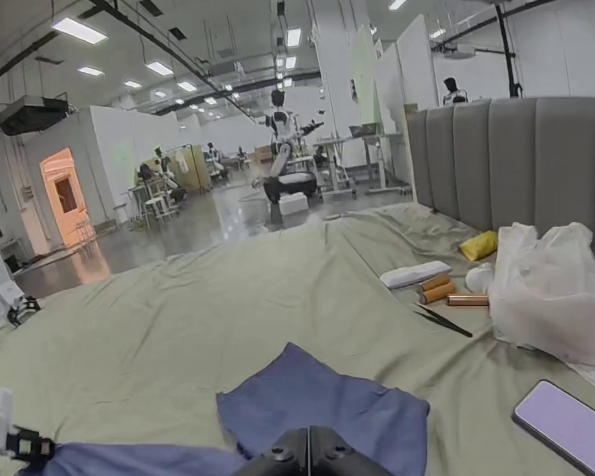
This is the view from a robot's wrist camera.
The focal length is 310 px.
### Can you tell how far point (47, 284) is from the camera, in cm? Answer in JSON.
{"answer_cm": 370.6}

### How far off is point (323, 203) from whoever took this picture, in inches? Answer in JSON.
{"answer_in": 152.9}

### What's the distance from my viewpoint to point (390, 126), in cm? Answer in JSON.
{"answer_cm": 361.3}

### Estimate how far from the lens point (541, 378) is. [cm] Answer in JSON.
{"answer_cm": 29.3}

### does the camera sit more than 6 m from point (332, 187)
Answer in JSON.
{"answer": false}

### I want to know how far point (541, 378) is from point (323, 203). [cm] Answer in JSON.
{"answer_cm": 364.1}

